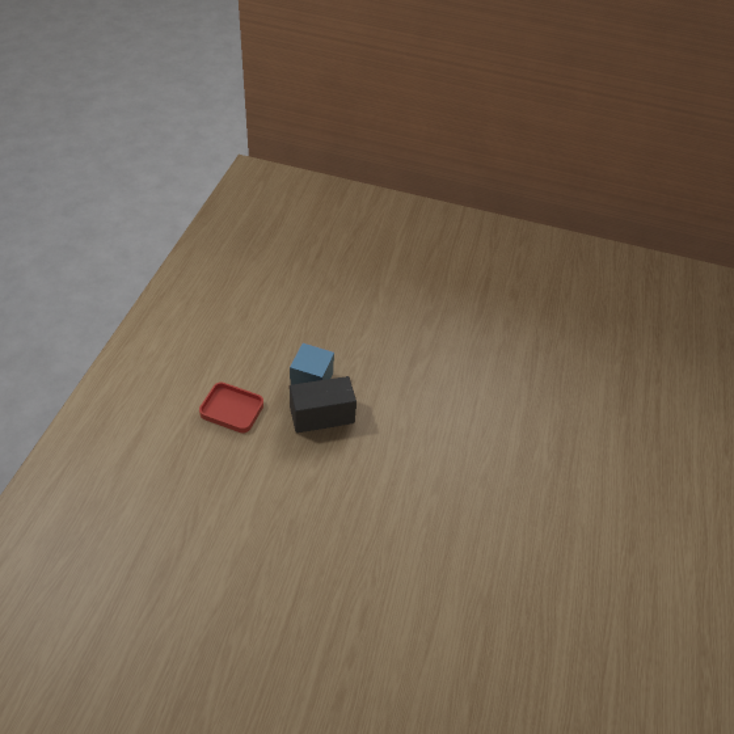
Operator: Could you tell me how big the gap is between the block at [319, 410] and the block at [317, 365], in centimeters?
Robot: 0.7
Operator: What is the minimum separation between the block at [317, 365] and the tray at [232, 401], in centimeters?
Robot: 4.2
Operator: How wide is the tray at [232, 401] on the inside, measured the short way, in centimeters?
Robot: 5.1
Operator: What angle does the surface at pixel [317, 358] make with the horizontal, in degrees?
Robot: 0
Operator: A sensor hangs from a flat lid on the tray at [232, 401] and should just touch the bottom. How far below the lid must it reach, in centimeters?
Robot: 0.9
